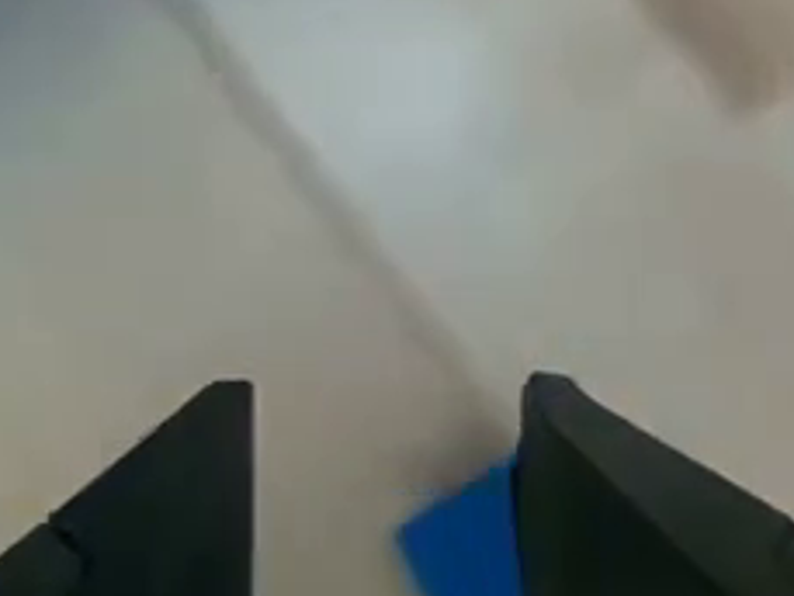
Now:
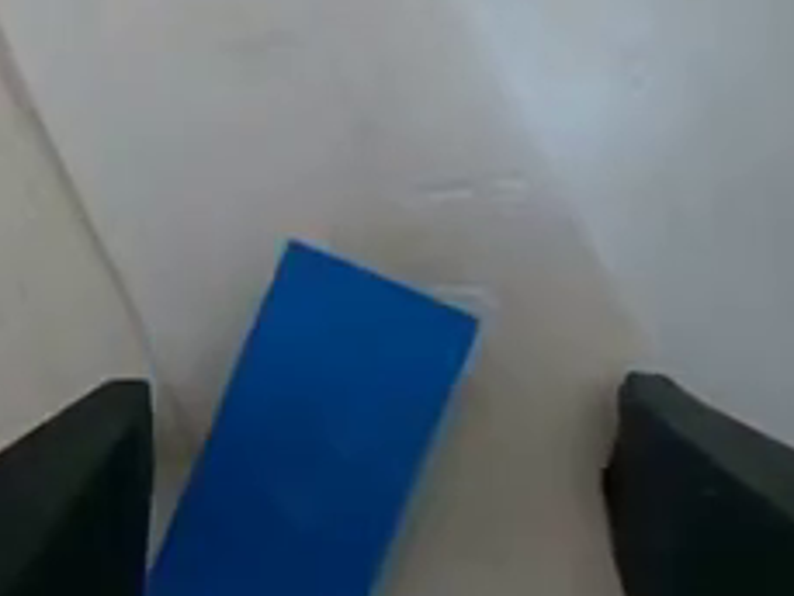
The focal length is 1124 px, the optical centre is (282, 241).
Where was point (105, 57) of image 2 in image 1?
[485, 267]
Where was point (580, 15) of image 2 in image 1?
out of view
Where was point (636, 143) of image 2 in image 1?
out of view
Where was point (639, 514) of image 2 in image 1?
on the gripper
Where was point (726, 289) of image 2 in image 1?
out of view
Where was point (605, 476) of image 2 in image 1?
on the gripper
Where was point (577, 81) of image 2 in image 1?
out of view
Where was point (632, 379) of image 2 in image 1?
on the gripper
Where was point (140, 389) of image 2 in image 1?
on the gripper
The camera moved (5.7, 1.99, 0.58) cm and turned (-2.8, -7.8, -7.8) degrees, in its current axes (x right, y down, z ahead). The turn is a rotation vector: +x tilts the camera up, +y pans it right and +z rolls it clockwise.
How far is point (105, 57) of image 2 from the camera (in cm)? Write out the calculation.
In image 1: (485, 267)
Lens distortion: small
Corrected for the turn = (485, 267) rotated by (2.8, 7.8, 7.8) degrees = (646, 251)
Shift in x = 646 - 105 = 541 px
Pixels from centre = 646 - 282 = 364 px
Depth = (focal length * move right - pixels from centre * move ahead) / shift = (1124 * 5.7 - 364 * 0.58) / 541 = (6406.8 - 211.12) / 541 = 6195.68 / 541 = 11.5 cm
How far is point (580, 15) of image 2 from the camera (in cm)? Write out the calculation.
In image 1: out of view, so can't triangulate
Depth ~ 11.1 cm
